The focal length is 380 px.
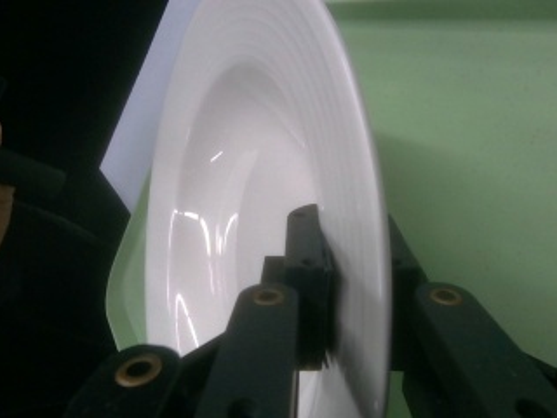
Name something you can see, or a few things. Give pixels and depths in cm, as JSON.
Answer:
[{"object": "tray", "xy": [524, 175], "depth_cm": 11.7}, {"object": "plate", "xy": [265, 157], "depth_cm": 17.1}]

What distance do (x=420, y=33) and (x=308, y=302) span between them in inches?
5.34

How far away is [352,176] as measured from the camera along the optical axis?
74 mm

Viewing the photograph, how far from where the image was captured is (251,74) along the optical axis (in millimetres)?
152

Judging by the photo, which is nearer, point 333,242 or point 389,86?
point 333,242

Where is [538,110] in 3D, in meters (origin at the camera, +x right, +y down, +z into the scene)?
(0.084, -0.032, 0.116)

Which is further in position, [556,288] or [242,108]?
[242,108]

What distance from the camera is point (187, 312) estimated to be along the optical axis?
208 mm

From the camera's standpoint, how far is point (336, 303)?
0.256 ft

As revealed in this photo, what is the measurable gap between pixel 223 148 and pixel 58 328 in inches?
11.88

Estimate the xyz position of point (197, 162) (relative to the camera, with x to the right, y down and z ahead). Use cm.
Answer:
(-4.4, -2.5, 21.0)

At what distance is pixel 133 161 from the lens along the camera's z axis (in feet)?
1.31

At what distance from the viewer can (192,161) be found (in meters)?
0.21

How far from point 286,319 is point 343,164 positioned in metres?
0.03

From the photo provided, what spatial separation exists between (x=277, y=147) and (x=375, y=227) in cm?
10.0

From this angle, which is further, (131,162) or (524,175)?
(131,162)

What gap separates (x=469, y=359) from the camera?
54mm

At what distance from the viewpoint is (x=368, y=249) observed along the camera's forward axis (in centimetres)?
6.9
